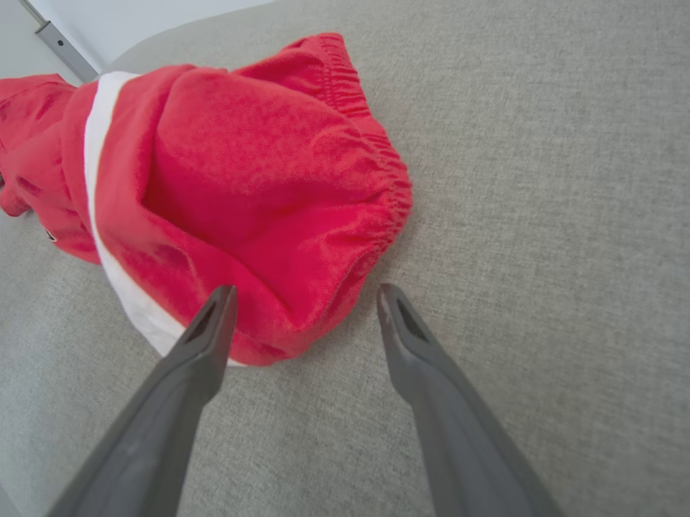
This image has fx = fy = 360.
Okay, pixel [112, 407] versus pixel [657, 183]: which one's closer to the camera?
Looks like pixel [657, 183].
Okay, pixel [572, 229] versus pixel [565, 439]: which one's closer to the camera?
Looks like pixel [565, 439].
Okay, pixel [653, 375] versus pixel [571, 57]: which one's closer to the camera?
Looks like pixel [653, 375].
How far from the camera would you say pixel [660, 292] is?
It's roughly 102 mm from the lens.
distance pixel [571, 57] and pixel [112, 407]
Best guess: 257 mm.
Distance of pixel [660, 292] relative to pixel [572, 229]?
approx 29 mm
What's the straight distance from pixel [657, 183] over to pixel [565, 439]?
Looks like 86 mm.
